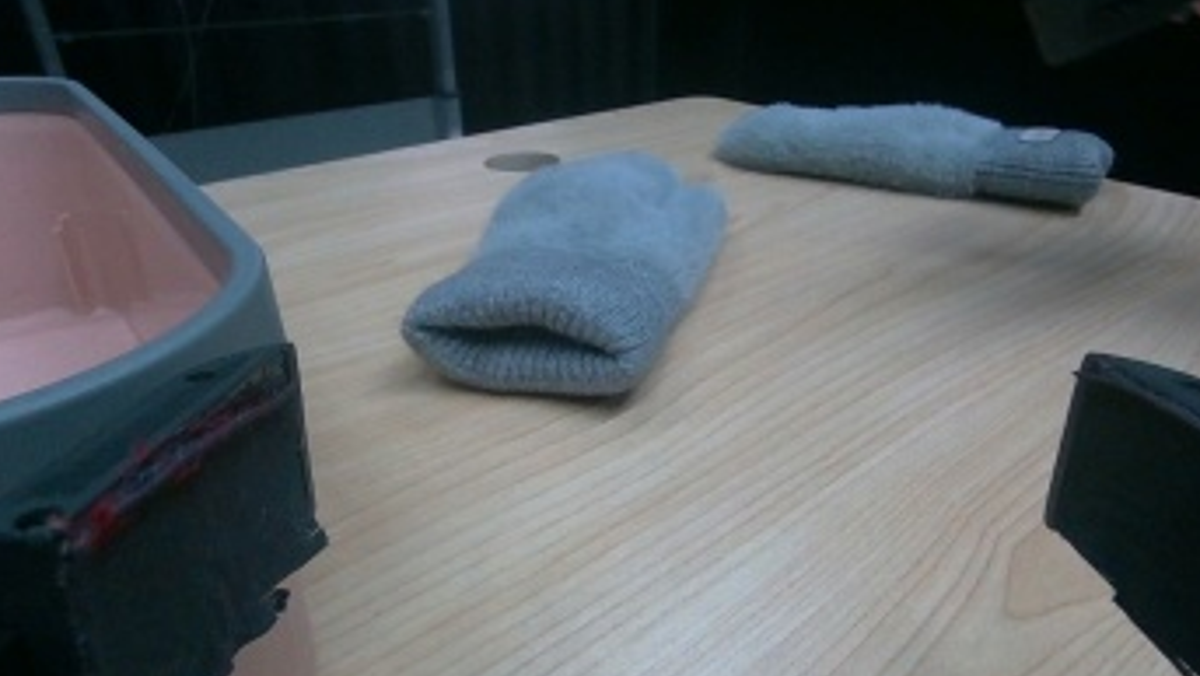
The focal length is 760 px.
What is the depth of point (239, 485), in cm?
7.2
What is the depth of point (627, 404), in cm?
24.5
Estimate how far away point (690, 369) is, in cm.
26.6
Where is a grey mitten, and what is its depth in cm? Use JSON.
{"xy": [932, 148], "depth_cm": 42.4}
